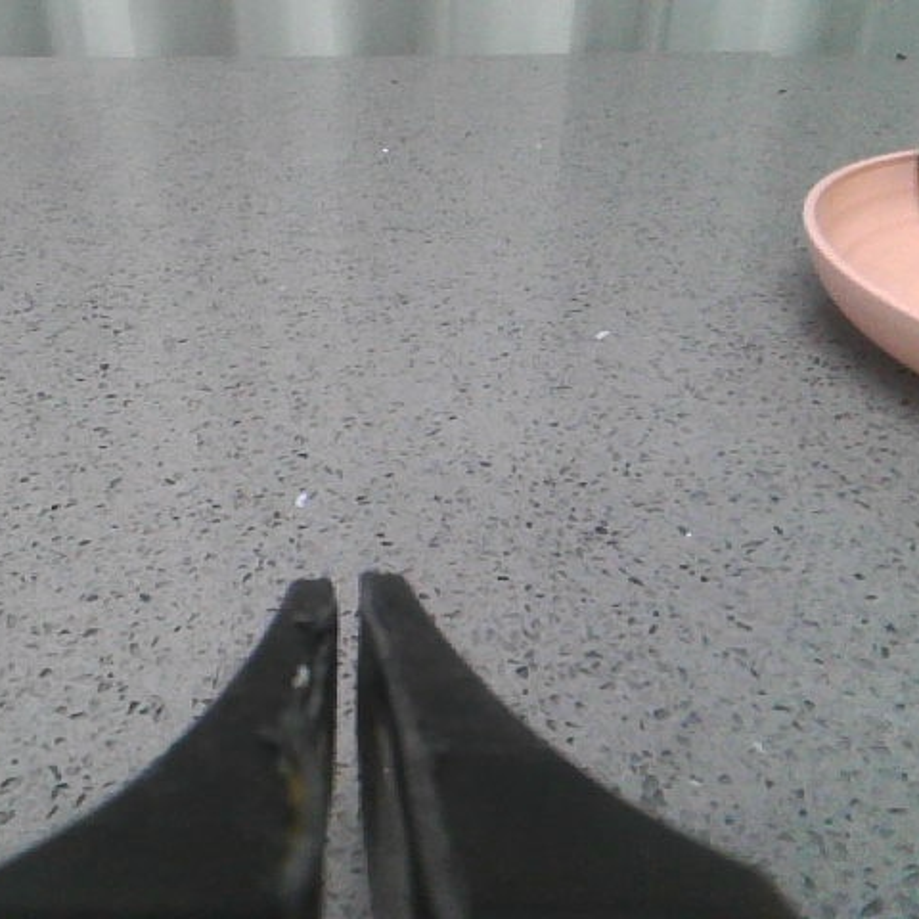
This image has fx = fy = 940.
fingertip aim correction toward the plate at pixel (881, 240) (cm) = right: 18.5, up: 1.6
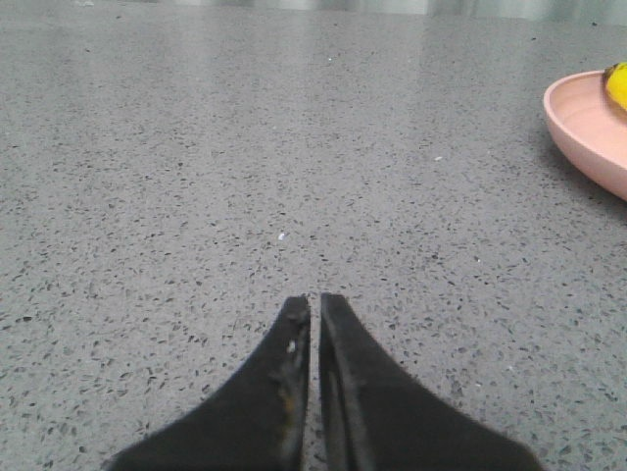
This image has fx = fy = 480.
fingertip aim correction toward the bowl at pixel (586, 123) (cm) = right: 18.2, up: 1.7
